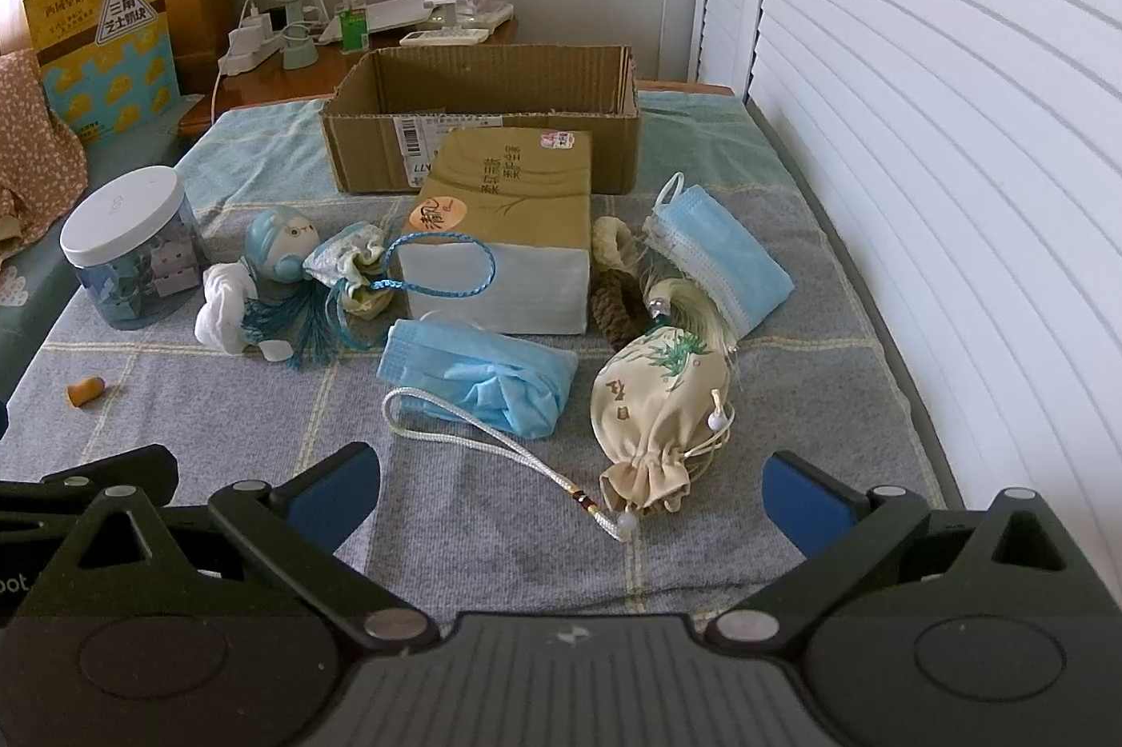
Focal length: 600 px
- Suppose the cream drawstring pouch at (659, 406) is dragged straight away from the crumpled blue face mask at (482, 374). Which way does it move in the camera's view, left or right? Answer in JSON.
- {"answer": "right"}
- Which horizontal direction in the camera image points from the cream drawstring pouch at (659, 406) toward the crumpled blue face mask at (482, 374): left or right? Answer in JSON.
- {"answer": "left"}
